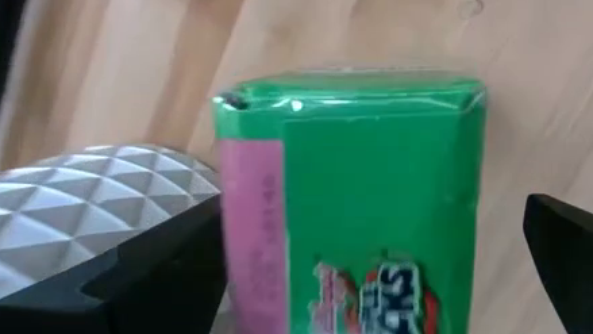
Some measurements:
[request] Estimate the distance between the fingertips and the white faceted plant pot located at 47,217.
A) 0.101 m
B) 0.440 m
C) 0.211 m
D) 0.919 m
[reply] A
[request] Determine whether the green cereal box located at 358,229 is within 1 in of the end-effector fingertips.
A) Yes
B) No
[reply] B
